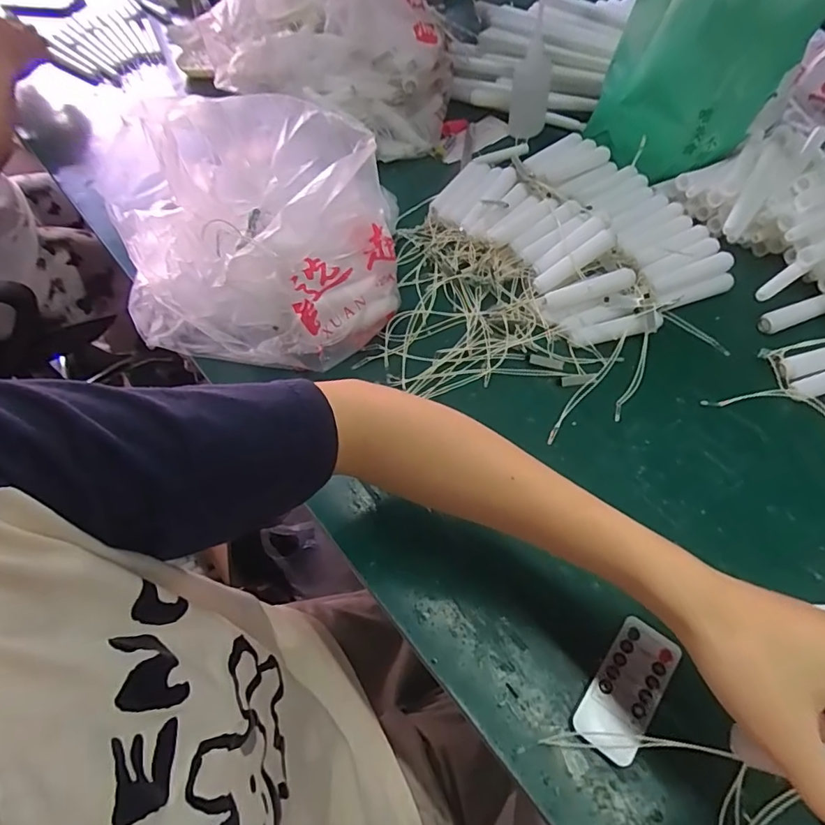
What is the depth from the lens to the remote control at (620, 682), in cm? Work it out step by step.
Edges: (656, 631), (597, 750)
True size across the line of sight ≈ 8.5 cm
Size in the image = √((656 - 597)² + (750 - 631)²) = 133 px
Focal length ≈ 510 px
Distance = focal length × true size / size in the image = 510 × 8.5 / 133 = 32.6 cm
